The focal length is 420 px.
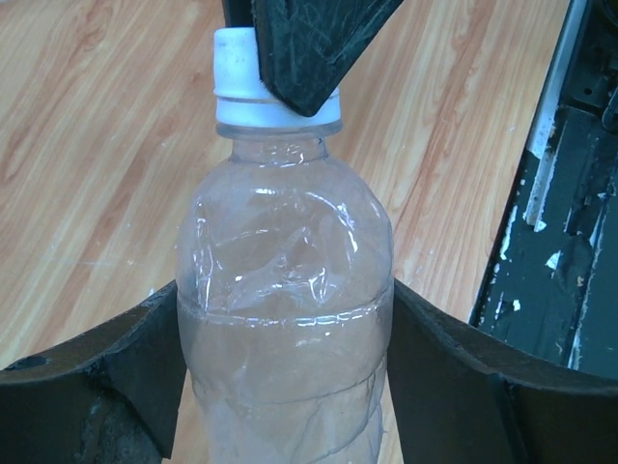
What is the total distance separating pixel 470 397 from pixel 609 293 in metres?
0.284

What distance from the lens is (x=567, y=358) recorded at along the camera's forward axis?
0.930 feet

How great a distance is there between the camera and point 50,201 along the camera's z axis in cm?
30.5

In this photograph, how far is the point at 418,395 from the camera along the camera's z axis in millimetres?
104

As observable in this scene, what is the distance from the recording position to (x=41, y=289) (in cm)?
28.8

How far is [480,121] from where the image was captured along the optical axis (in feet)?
1.085

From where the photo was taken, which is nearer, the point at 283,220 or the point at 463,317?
the point at 283,220

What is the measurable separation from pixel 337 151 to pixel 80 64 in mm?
224

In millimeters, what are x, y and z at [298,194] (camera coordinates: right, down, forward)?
(-3, -9, 104)

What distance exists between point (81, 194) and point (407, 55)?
28.0cm

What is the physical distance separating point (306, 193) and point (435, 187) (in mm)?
233

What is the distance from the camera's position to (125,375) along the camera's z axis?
8.2cm

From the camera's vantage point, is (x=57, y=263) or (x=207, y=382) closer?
(x=207, y=382)

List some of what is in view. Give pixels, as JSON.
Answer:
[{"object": "clear plastic bottle", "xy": [287, 290]}]

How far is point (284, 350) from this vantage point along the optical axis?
4.18 inches

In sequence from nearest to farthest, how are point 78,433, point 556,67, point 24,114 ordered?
point 78,433, point 24,114, point 556,67

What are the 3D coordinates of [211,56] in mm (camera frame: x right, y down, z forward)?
(-80, -144, 340)

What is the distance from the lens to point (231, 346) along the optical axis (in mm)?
107
